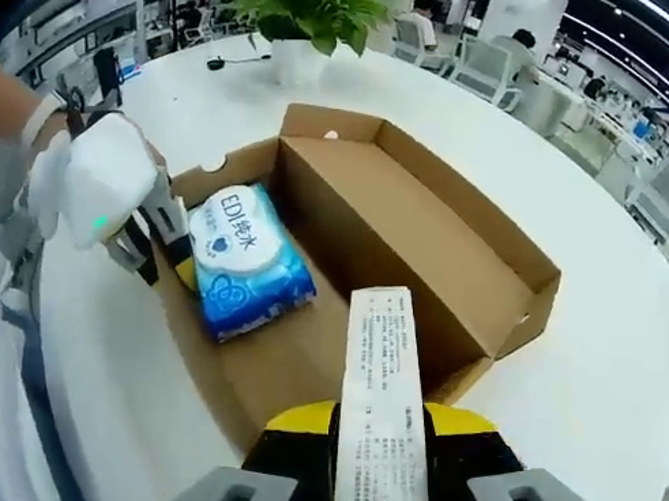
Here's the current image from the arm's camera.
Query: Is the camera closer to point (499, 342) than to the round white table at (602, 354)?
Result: yes
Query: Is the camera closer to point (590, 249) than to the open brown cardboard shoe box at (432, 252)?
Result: no
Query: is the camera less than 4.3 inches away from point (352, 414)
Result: yes
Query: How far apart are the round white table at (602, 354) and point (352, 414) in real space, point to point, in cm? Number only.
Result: 38.7
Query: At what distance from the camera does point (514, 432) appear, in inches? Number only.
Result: 7.5
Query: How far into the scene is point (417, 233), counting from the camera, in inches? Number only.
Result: 9.2
